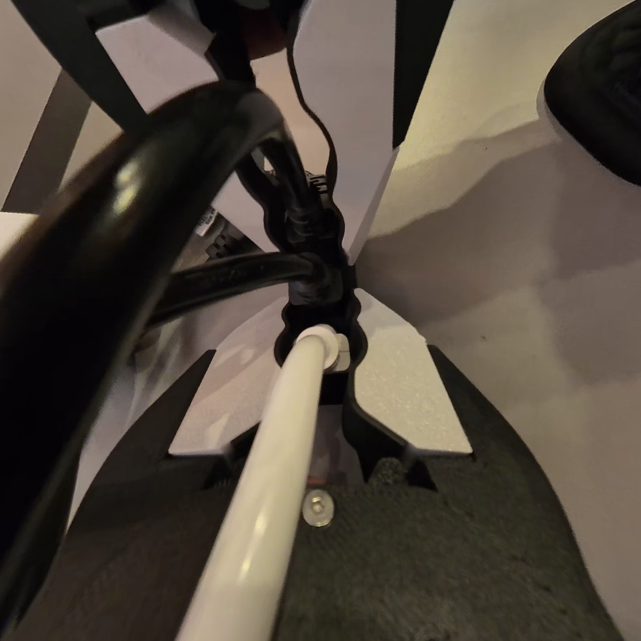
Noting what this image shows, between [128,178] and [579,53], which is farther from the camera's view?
[579,53]

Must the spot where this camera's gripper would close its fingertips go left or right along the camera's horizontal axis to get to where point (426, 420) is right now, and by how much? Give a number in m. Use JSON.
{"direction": "right", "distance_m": 0.027}

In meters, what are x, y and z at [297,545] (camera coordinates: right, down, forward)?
(-0.004, 0.037, 0.045)

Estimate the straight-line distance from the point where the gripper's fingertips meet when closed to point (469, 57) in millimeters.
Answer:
221

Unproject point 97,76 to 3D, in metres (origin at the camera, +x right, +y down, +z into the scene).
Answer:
(-0.058, -0.063, 0.069)

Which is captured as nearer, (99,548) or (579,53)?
(99,548)

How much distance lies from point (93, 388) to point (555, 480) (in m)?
0.192

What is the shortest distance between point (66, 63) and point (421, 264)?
0.165 meters

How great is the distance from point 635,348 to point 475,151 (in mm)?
148

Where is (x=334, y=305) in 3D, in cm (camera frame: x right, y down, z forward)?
(0.6, -0.7, 11.8)

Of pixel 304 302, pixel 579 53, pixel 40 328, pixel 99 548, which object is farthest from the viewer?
pixel 579 53

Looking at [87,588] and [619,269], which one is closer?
[87,588]

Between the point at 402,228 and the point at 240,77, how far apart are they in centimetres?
12.4

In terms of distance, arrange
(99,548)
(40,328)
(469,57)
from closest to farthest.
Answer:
1. (40,328)
2. (99,548)
3. (469,57)

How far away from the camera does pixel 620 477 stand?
5.18 inches

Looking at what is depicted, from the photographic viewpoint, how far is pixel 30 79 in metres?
0.254

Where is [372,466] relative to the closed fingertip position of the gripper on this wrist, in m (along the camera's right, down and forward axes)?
(0.028, 0.089, 0.001)

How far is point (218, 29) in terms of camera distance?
0.241ft

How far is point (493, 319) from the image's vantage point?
0.156 meters

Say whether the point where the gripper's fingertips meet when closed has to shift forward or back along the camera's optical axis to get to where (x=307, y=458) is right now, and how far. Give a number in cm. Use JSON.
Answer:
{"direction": "back", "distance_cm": 9.2}

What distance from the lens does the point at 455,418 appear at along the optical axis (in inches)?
2.71

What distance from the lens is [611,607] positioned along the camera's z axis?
122mm

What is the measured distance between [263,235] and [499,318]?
0.139m

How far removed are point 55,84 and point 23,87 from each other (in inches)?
1.39

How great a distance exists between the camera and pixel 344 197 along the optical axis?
0.326 ft

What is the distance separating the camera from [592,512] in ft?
0.426

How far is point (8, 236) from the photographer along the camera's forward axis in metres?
0.209
